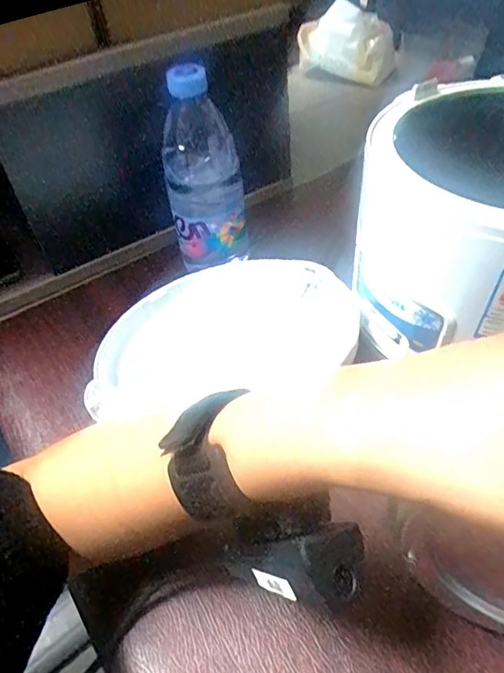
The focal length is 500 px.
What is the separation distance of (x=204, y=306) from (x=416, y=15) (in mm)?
632

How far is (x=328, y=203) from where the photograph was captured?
0.694 m

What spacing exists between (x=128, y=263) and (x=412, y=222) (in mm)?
336

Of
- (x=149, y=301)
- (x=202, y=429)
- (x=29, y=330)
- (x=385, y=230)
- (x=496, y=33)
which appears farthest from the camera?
(x=496, y=33)

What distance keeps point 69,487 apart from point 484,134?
395 millimetres

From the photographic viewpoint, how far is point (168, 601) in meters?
0.311

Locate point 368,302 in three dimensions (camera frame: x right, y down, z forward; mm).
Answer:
(88, -25, 376)

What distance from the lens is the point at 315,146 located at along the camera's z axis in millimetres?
691

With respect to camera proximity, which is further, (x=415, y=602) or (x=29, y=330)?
(x=29, y=330)

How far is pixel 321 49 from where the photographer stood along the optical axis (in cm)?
84.8

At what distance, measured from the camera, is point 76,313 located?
54.5cm

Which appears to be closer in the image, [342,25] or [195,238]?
[195,238]

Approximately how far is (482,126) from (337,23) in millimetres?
570

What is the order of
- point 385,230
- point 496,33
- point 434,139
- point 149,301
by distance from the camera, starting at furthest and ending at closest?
point 496,33 → point 149,301 → point 434,139 → point 385,230

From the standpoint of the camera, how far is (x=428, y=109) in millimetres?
371

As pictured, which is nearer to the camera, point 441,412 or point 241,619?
point 441,412

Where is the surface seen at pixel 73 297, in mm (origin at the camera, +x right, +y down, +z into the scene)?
(-193, -42, 539)

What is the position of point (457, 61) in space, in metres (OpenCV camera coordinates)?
(0.320, -0.427, 0.772)

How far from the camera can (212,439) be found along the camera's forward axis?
20.3 cm

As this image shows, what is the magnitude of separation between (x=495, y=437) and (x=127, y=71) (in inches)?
20.06

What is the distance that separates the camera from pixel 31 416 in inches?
16.31

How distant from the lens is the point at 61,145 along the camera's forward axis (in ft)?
1.681

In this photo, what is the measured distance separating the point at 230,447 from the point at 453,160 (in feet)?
1.076
